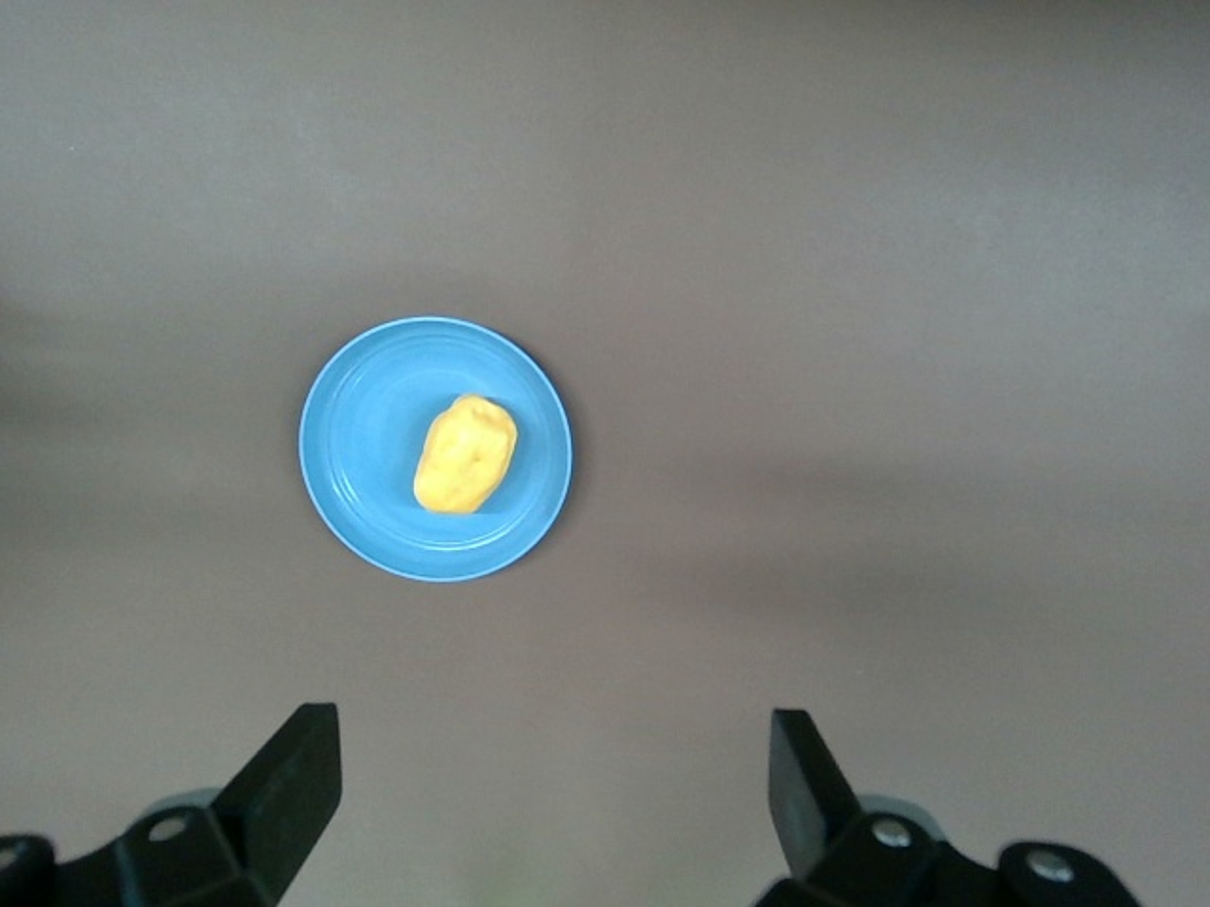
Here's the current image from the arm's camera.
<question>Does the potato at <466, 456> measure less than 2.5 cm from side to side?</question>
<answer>No.</answer>
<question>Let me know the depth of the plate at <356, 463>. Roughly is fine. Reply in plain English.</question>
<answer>Maybe 55 cm.</answer>
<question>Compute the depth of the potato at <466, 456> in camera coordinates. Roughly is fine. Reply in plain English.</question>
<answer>About 50 cm from the camera.</answer>
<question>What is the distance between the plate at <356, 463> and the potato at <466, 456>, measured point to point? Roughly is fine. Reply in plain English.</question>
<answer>Roughly 11 cm in a straight line.</answer>
